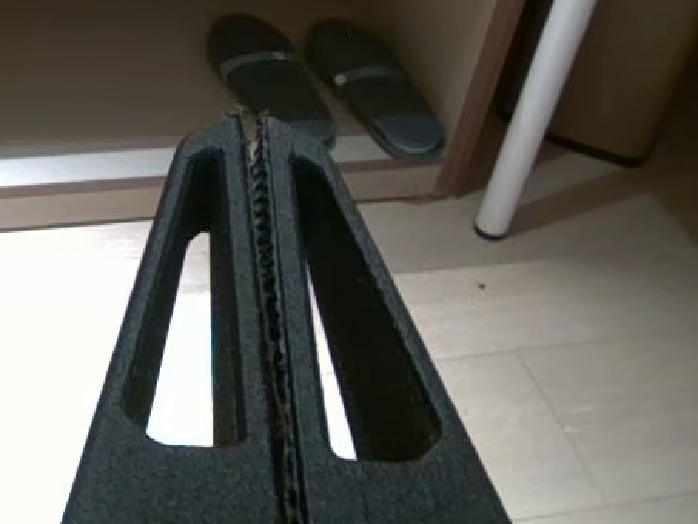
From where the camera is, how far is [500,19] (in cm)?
116.8

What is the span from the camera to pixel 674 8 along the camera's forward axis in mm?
1292

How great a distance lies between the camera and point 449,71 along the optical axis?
1252 millimetres

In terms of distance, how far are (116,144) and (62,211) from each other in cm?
10.7

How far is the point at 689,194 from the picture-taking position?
55.24 inches

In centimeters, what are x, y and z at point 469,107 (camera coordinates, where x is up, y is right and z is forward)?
(18.8, 13.9, 124.3)

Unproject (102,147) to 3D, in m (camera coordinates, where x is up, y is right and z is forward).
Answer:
(0.138, -0.296, 1.167)

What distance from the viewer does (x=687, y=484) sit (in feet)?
3.532

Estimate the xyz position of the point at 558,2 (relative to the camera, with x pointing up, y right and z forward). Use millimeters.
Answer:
(274, 214, 1090)

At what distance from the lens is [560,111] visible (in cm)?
141.0

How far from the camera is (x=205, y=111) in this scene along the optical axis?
4.086 ft

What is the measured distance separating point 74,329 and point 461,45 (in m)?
0.562

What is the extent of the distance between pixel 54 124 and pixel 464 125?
50.1 cm

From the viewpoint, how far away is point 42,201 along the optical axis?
1120mm

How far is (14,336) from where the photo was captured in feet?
3.338

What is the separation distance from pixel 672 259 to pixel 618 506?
382 mm
